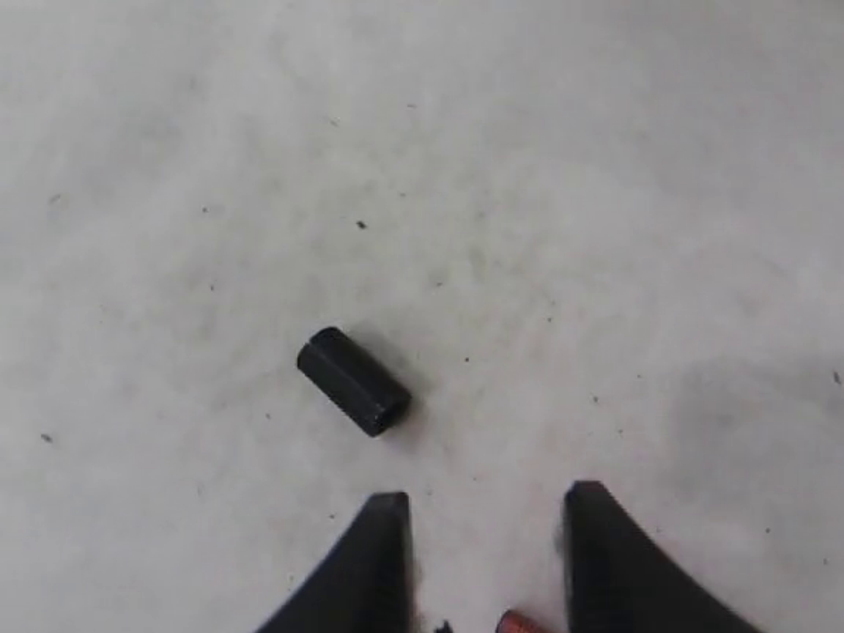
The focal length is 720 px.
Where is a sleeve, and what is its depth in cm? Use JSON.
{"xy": [353, 381], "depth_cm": 22.7}
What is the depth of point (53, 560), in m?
0.275
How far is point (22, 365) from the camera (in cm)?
28.8
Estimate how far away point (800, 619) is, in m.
0.195
